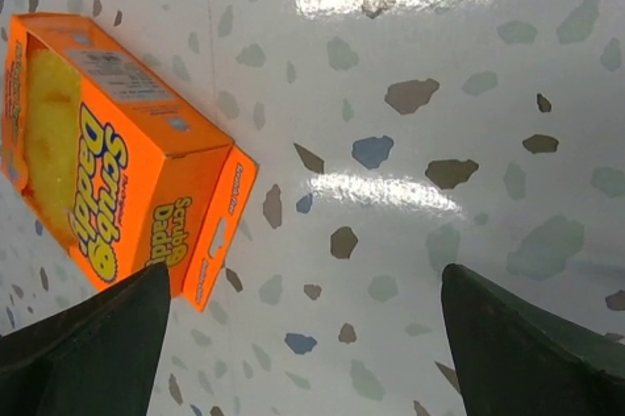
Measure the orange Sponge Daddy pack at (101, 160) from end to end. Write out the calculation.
True size ≈ 15.8 cm
Edges: (4, 77), (221, 261)
Apparent size = sqrt((221 - 4)^2 + (261 - 77)^2) = 285 px
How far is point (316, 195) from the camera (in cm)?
22.1
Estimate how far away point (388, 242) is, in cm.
20.4
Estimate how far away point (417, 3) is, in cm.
17.4
